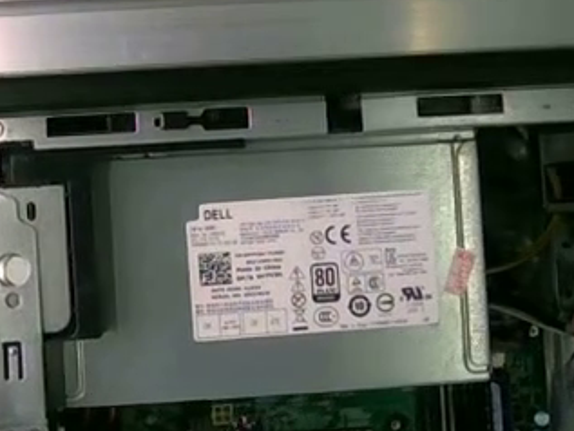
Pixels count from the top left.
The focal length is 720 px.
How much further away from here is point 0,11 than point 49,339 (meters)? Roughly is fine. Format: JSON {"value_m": 0.15}
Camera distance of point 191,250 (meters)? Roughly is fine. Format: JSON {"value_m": 0.22}
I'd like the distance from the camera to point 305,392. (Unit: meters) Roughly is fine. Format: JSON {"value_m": 0.23}
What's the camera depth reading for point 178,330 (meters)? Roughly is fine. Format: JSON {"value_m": 0.22}
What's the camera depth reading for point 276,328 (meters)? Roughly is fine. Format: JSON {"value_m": 0.23}
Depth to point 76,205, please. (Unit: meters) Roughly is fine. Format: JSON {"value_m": 0.20}
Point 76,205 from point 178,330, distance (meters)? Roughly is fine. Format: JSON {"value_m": 0.05}
